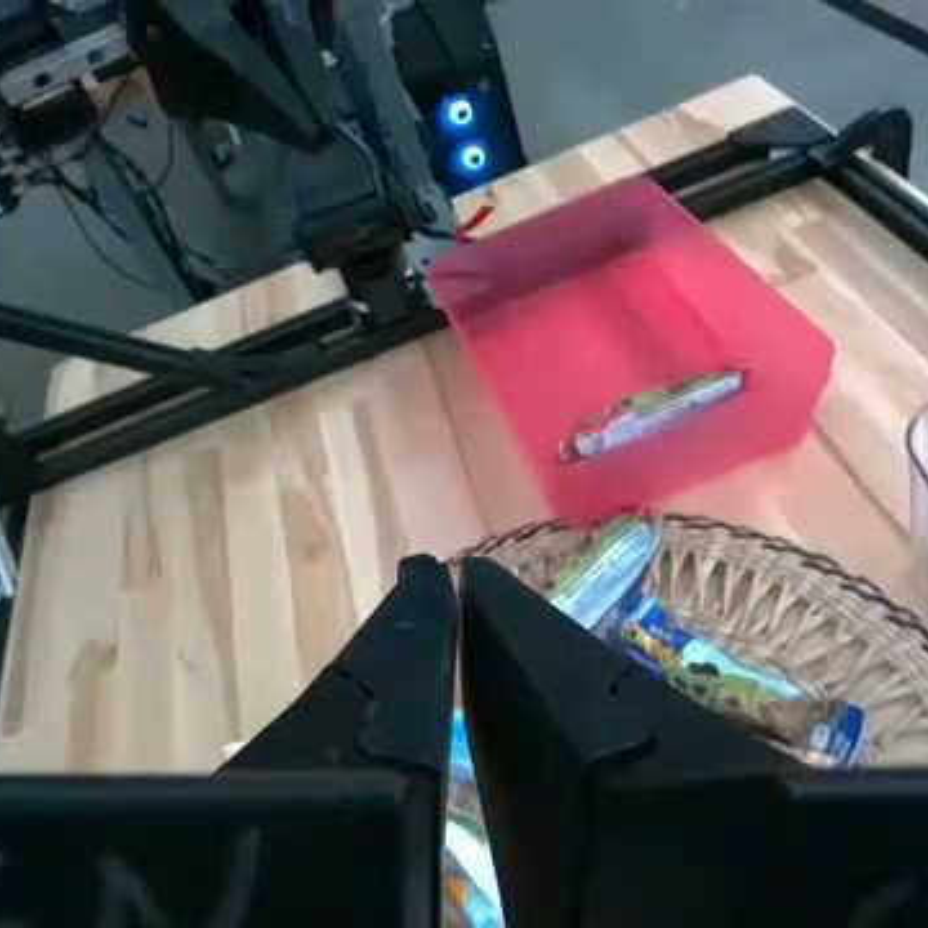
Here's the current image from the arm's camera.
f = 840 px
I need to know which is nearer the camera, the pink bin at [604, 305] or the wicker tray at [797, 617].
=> The wicker tray is closer.
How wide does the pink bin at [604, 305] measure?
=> My estimate is 20.2 centimetres.
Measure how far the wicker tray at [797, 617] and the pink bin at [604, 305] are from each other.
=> I get 30.2 centimetres.
